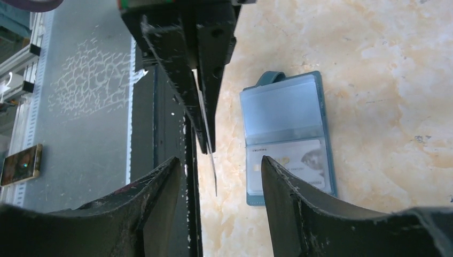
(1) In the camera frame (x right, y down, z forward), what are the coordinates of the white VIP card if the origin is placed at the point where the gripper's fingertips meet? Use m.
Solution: [0.089, 0.008, 0.114]
